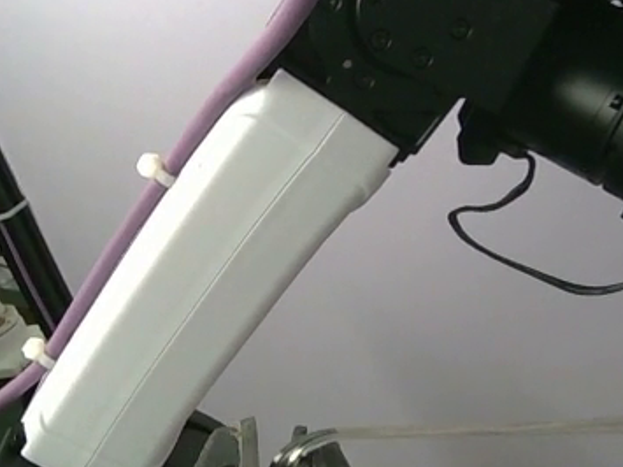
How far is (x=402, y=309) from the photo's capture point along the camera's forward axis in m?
0.605

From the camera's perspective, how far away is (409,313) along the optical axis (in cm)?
60.5

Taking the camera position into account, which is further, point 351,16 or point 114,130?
point 114,130

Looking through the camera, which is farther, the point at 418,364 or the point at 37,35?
the point at 418,364

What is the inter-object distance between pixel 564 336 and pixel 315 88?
17.80 inches

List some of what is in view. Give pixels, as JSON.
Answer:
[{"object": "clear strand", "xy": [527, 427]}]

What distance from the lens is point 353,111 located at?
21.2cm

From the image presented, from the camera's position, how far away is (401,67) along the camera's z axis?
0.666 ft

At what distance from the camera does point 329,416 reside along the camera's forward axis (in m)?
0.680

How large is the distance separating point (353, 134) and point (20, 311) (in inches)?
49.19

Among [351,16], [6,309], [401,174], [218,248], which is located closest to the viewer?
[351,16]

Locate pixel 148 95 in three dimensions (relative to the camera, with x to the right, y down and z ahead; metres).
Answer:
(-0.133, -0.113, 0.554)

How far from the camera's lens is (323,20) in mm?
201

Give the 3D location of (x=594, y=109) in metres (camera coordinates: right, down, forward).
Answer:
(0.089, -0.039, 0.217)

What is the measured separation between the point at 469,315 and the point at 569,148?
38.3 cm

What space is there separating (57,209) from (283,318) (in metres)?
0.232

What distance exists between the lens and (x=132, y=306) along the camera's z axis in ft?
0.779

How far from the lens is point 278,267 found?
0.234m
